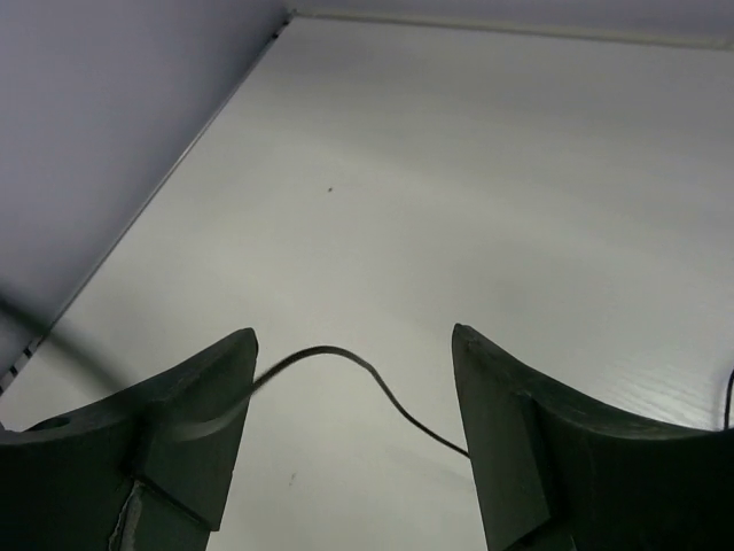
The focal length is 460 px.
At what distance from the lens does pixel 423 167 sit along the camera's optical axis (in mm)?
471

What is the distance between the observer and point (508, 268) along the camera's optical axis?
15.10 inches

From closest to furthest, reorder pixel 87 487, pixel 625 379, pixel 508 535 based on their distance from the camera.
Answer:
pixel 87 487 < pixel 508 535 < pixel 625 379

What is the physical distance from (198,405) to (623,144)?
417 millimetres

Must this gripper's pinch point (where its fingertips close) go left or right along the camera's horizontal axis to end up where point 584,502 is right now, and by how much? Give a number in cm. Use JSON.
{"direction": "right", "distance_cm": 3.4}

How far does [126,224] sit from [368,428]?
1.590ft

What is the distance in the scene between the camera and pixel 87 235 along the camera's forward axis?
2.142 feet

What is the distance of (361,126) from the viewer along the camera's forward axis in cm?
53.6

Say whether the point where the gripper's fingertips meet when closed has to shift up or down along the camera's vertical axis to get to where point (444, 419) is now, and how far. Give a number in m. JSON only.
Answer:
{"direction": "down", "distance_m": 0.089}

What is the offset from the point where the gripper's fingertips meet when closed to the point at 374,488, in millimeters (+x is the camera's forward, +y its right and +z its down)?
(198, 9, 142)

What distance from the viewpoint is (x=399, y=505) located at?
1.097 feet

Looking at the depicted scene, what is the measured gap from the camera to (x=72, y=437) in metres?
0.062

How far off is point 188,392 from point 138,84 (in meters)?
0.669

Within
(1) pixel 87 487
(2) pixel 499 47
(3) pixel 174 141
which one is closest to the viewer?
(1) pixel 87 487

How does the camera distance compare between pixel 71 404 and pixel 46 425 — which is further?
pixel 71 404

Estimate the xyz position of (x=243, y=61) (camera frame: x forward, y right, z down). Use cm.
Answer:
(72.2, -20.1, -34.8)

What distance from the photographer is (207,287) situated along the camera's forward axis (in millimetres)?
520

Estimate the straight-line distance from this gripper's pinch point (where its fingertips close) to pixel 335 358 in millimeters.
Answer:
270

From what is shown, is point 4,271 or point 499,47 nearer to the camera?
point 499,47

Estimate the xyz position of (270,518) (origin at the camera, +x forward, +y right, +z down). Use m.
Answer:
(0.370, -0.082, 0.197)

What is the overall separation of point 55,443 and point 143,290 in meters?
0.561

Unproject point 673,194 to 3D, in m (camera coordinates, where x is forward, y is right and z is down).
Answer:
(0.354, 0.240, -0.066)

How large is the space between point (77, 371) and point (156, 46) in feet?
1.460

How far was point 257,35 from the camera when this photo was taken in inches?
28.37

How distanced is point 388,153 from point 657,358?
324mm

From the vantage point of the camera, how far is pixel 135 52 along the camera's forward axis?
1.991 ft

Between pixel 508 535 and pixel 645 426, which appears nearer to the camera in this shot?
pixel 645 426
